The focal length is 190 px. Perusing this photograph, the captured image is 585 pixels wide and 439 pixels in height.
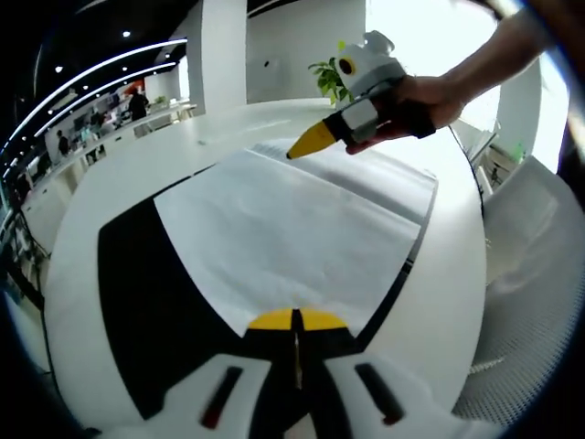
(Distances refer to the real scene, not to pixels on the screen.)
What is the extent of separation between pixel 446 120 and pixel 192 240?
1.033ft

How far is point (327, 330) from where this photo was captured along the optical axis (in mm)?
79

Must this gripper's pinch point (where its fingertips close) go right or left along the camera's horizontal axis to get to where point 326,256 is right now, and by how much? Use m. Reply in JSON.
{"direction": "right", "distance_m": 0.022}

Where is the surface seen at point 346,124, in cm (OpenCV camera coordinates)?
(4.9, -9.1, 16.5)

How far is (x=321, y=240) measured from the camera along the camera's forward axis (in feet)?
0.553

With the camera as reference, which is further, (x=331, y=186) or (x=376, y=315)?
(x=331, y=186)

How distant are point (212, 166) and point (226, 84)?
9.133ft

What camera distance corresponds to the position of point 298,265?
149 millimetres

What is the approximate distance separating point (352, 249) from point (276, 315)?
9.1cm

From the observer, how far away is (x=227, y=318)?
0.372 feet

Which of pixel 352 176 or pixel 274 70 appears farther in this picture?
pixel 274 70

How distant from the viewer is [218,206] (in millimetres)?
207

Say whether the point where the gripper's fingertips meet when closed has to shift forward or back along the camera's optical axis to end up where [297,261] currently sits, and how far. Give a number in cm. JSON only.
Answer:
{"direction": "forward", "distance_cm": 3.6}

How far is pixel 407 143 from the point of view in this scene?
456 mm

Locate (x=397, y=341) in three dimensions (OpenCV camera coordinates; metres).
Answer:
(0.070, 0.085, 0.099)

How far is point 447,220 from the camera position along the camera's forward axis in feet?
0.641

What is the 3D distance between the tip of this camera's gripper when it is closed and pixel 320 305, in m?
0.015

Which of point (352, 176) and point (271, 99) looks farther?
point (271, 99)

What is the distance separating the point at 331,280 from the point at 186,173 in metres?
0.285

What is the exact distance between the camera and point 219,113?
30.49 inches

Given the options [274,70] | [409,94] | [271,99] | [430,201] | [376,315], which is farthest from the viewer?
[271,99]

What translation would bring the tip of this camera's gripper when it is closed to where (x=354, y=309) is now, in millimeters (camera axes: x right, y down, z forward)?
(37, 5, 4)

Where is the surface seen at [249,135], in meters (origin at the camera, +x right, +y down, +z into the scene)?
(-0.113, -0.203, 0.428)

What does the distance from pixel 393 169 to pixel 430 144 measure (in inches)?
15.51

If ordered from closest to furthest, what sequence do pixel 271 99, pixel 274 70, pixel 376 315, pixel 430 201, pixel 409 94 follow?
pixel 376 315, pixel 409 94, pixel 430 201, pixel 274 70, pixel 271 99

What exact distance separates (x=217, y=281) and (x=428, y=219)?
0.238m

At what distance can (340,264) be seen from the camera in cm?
14.8
